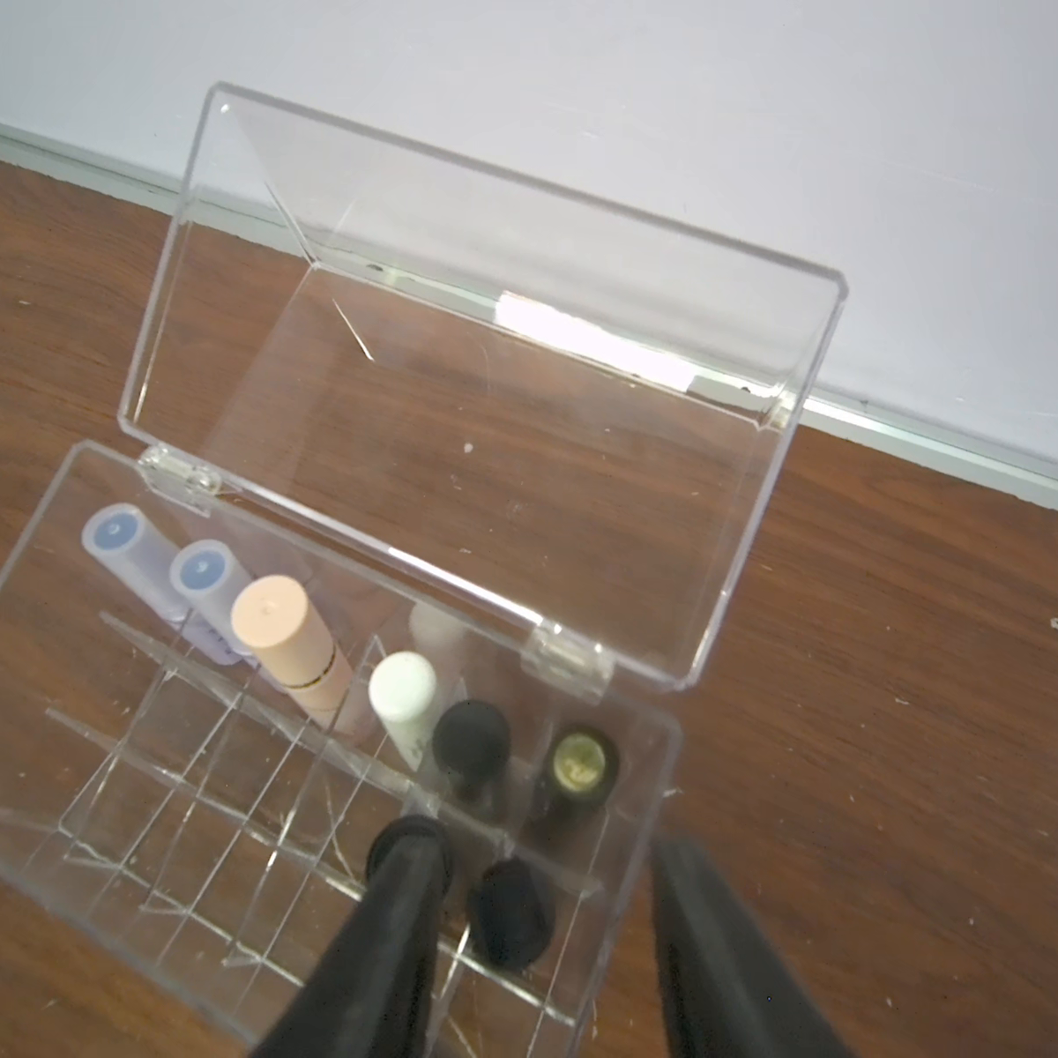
the glossy black lipstick tube width across ... 0.021 metres
estimated depth of the glossy black lipstick tube ... 0.140 metres
